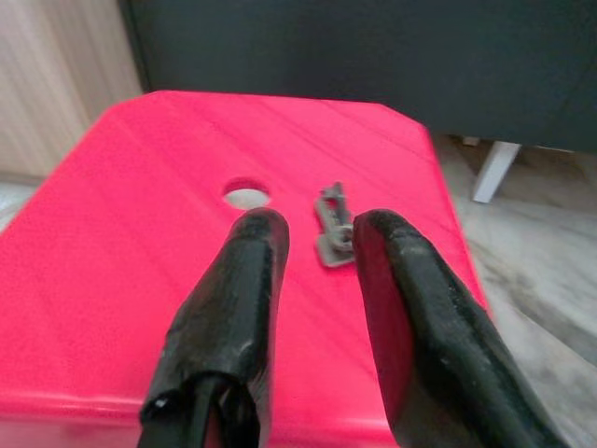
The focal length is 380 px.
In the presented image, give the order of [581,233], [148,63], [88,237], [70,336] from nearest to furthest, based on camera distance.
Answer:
[70,336], [88,237], [148,63], [581,233]

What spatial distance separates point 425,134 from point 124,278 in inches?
9.30

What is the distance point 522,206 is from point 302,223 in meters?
0.876

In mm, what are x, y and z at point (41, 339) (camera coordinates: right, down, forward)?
(-112, 53, 166)

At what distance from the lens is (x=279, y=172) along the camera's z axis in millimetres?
254

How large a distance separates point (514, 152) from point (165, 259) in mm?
812

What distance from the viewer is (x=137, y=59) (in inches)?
28.07

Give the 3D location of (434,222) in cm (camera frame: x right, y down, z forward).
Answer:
(8.3, 0.2, 22.2)

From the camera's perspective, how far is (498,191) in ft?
3.060

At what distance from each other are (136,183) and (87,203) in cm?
3.1

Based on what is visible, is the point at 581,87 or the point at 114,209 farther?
the point at 581,87

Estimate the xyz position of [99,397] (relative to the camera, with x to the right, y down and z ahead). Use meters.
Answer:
(-0.079, 0.072, 0.152)

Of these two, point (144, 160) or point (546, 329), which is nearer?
point (144, 160)

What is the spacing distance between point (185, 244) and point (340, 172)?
0.112 m

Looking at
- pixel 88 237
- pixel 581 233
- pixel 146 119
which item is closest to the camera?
pixel 88 237

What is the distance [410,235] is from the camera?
2.93 inches

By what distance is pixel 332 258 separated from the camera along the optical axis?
19.3cm

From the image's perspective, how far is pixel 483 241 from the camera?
2.696 ft

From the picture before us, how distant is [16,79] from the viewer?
598 millimetres

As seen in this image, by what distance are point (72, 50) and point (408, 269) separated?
672 millimetres

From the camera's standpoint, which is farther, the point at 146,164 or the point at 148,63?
the point at 148,63

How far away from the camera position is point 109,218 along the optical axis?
0.216 meters

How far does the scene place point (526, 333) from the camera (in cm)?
66.3
